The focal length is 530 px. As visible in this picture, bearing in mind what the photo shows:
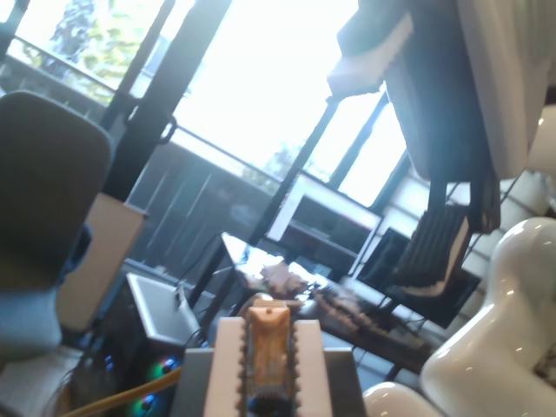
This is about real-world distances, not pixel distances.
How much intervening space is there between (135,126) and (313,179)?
0.87 meters

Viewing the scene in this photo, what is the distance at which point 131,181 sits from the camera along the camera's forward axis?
2444mm

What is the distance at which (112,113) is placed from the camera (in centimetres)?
247.9

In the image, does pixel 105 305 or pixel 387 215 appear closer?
pixel 105 305

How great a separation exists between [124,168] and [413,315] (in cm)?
149.3

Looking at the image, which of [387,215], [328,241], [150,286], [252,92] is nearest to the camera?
[150,286]

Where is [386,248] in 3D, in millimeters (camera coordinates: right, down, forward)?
(466, 159, 2306)

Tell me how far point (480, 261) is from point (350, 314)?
96.0cm

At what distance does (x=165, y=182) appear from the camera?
2.93m

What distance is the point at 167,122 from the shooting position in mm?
2416

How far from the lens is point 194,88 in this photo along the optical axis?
8.975 ft

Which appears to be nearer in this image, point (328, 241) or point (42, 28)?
point (328, 241)

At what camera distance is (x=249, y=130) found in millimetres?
2859

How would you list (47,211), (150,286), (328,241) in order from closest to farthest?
(47,211) → (150,286) → (328,241)

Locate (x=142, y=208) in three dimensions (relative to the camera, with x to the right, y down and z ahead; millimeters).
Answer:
(-753, -19, 2941)

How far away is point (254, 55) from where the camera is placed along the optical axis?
8.794 ft

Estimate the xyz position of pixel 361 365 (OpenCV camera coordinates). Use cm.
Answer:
(40.5, 74.6, 259.8)

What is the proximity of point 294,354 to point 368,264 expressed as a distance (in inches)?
88.71

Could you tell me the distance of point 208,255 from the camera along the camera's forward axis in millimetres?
2188

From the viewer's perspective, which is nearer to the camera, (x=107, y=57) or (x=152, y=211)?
(x=107, y=57)

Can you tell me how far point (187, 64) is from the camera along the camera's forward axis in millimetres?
2365

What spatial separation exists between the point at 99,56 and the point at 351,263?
159.8 cm

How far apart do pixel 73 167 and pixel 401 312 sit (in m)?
1.59
